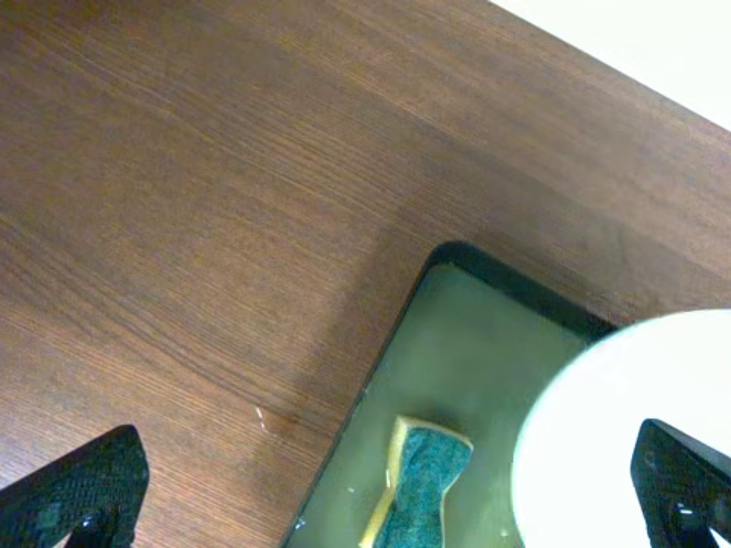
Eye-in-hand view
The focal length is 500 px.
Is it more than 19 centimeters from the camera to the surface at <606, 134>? yes
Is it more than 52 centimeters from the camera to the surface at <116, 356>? no
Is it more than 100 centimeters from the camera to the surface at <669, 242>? no
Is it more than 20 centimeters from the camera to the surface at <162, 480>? yes
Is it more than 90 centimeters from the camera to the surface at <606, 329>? no
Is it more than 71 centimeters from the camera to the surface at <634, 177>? no
